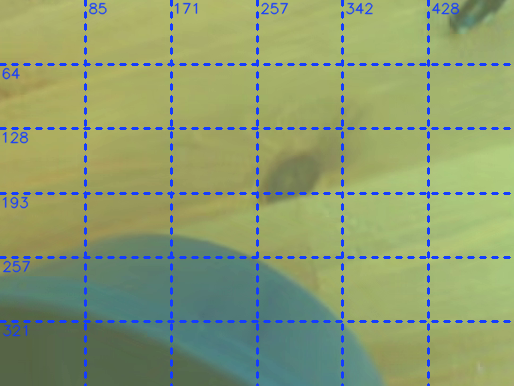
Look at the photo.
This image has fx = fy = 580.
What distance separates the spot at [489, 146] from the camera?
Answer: about 24.9 centimetres
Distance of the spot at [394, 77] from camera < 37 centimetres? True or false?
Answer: true
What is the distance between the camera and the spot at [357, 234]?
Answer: about 25.2 centimetres
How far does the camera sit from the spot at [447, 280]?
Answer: about 23.9 centimetres
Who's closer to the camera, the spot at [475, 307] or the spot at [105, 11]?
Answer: the spot at [475, 307]
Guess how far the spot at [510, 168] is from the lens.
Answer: about 24.5 centimetres
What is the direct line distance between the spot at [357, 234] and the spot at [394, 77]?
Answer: about 7.5 centimetres
